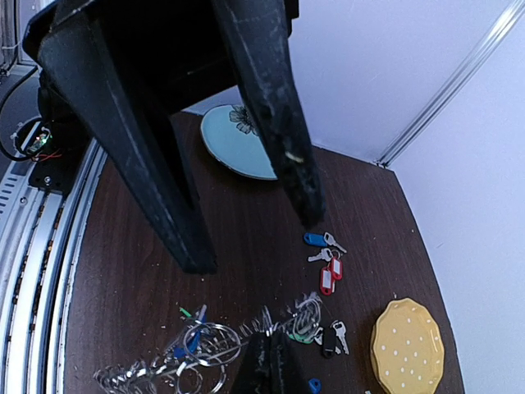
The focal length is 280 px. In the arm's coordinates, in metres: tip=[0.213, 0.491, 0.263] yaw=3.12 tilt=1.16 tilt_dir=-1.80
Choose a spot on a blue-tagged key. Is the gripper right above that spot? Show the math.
Blue-tagged key: at (316, 240)
Where the gripper would land: (180, 371)
Gap right in the image ≈ 0.199 m
Gap up in the image ≈ 0.223 m
Image right, in the arm's axes = (cos(yaw), sin(yaw)) = (cos(3.12), sin(3.12)) = (-1.000, 0.022)
Image up, in the arm's axes = (-sin(yaw), cos(yaw)) = (-0.022, -1.000)
Move = gap right × image right + gap up × image up = 0.199 × (-1.000, 0.022) + 0.223 × (-0.022, -1.000) = (-0.204, -0.219) m
Target = tip + move = (0.213, 0.491) + (-0.204, -0.219) = (0.009, 0.272) m
Length of the move = √((-0.204)² + (-0.219)²) = 0.299 m
Lined up (within 0.02 m)? 0.299 ≥ 0.02, so no
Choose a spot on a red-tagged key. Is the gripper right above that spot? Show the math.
Red-tagged key: at (336, 266)
Where the gripper would land: (180, 371)
Gap right in the image ≈ 0.234 m
Gap up in the image ≈ 0.178 m
Image right, in the arm's axes = (cos(yaw), sin(yaw)) = (cos(3.12), sin(3.12)) = (-1.000, 0.022)
Image up, in the arm's axes = (-sin(yaw), cos(yaw)) = (-0.022, -1.000)
Move = gap right × image right + gap up × image up = 0.234 × (-1.000, 0.022) + 0.178 × (-0.022, -1.000) = (-0.238, -0.173) m
Target = tip + move = (0.213, 0.491) + (-0.238, -0.173) = (-0.025, 0.318) m
Length of the move = √((-0.238)² + (-0.173)²) = 0.294 m
Lined up (within 0.02 m)? 0.294 ≥ 0.02, so no
